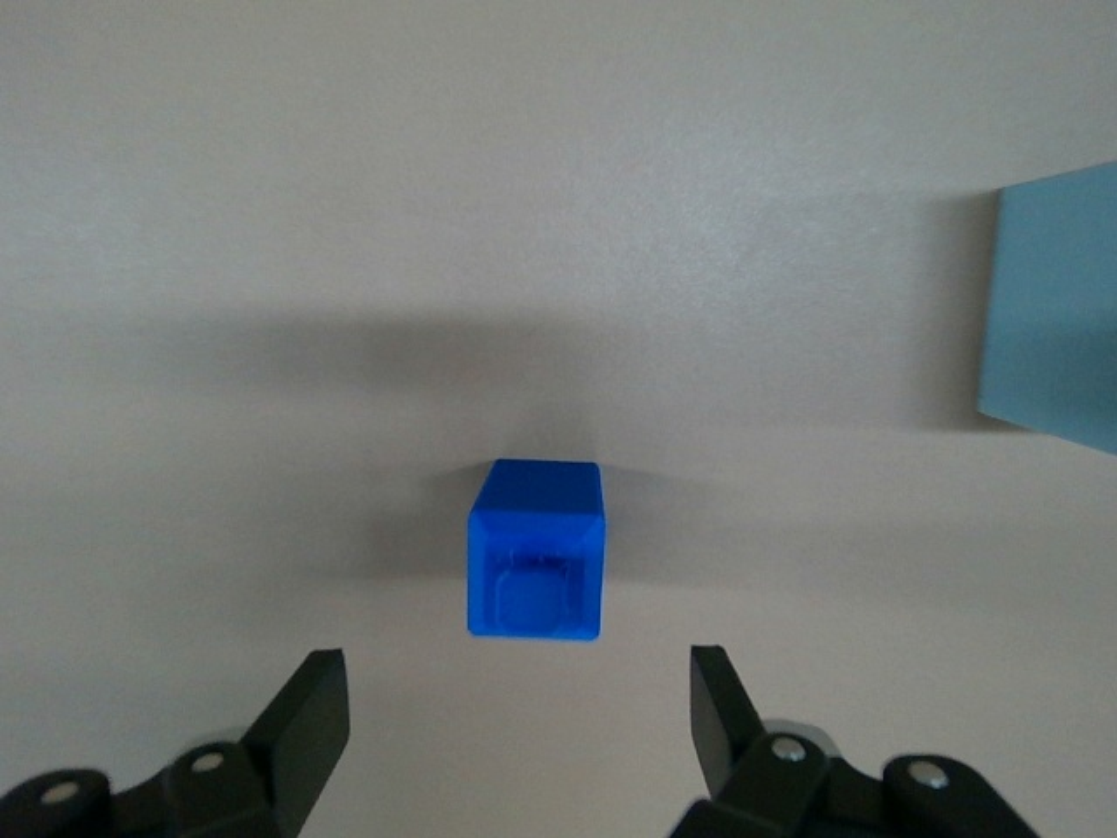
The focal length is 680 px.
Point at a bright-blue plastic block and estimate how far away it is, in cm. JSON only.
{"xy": [536, 519], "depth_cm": 23.0}
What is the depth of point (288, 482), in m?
0.296
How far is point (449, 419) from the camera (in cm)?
29.0
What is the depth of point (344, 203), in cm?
27.5
